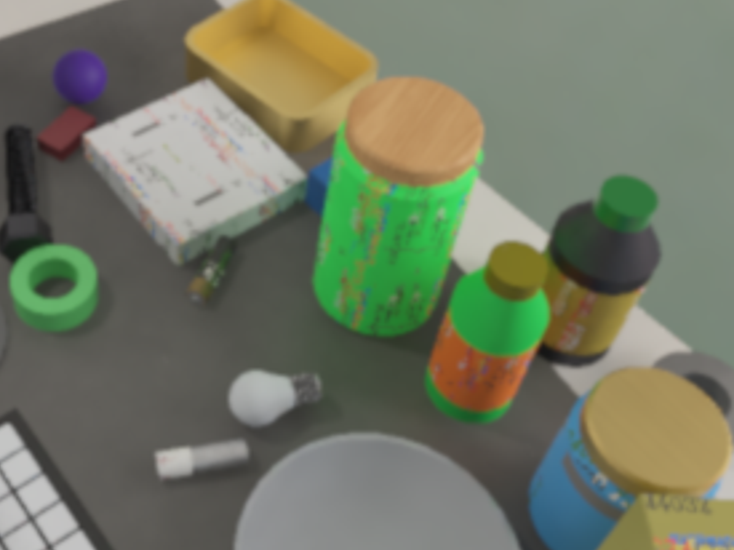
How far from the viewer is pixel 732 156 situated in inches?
37.39

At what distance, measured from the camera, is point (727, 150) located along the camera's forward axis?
0.95 metres

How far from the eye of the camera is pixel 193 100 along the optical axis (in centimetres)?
72.7

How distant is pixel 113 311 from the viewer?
63.6cm
